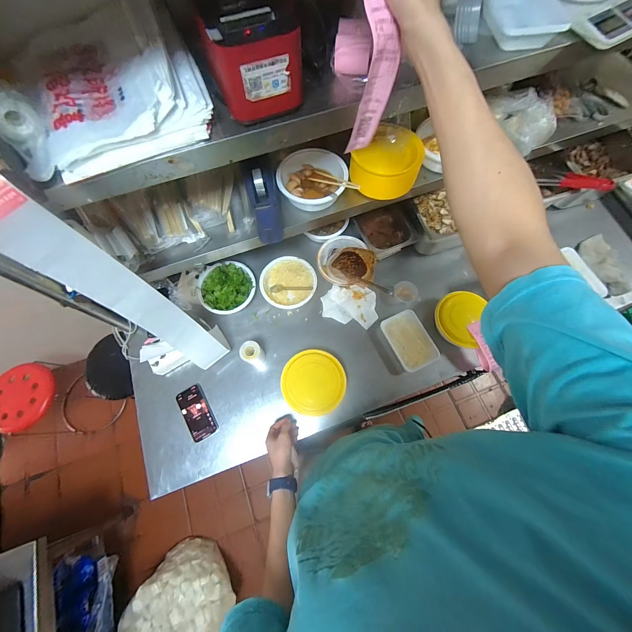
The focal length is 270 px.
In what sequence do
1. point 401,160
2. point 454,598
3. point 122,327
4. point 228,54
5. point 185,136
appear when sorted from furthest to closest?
1. point 122,327
2. point 401,160
3. point 185,136
4. point 228,54
5. point 454,598

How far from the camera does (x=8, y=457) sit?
1545 mm

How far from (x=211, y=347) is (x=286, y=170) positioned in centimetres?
50.9

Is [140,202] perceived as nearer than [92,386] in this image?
Yes

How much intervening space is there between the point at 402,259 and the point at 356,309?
0.262 m

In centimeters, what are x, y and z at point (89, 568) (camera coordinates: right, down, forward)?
(-96.5, 107.5, 114.4)

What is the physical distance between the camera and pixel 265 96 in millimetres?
396

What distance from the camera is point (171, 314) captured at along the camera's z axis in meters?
0.613

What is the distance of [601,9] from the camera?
0.508m

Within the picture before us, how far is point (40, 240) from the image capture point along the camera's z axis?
0.387 meters

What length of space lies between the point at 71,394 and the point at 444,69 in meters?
2.218

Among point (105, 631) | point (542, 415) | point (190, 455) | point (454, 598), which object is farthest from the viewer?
point (105, 631)

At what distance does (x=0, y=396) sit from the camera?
118.0 cm

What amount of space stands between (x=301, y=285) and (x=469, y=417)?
1.274 m

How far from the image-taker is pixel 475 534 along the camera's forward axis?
0.663ft

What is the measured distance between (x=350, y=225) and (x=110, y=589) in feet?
5.836

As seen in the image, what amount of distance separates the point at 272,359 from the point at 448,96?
679 mm

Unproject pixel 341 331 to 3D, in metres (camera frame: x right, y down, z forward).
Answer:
(0.077, 0.047, 0.821)

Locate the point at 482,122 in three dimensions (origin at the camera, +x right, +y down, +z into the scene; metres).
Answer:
(0.180, -0.209, 0.292)

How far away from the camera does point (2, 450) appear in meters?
1.564

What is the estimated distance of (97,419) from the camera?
5.200 feet

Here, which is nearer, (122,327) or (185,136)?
(185,136)

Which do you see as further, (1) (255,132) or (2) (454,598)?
(1) (255,132)
